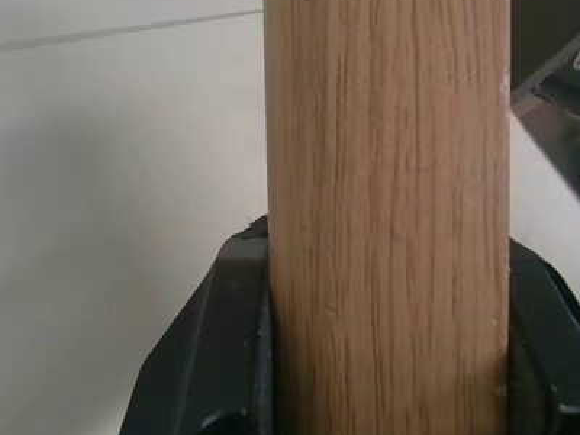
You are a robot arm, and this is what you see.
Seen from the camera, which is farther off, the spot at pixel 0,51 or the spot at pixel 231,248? The spot at pixel 0,51.
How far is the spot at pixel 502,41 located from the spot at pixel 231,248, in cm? 4.5 centimetres.
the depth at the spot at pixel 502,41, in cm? 6.7 centimetres.
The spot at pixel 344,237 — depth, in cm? 6.7 centimetres.
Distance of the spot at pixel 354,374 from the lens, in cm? 6.7 centimetres.
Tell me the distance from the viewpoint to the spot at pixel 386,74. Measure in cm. 6.7 centimetres.
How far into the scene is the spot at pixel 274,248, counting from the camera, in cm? 7.2 centimetres.
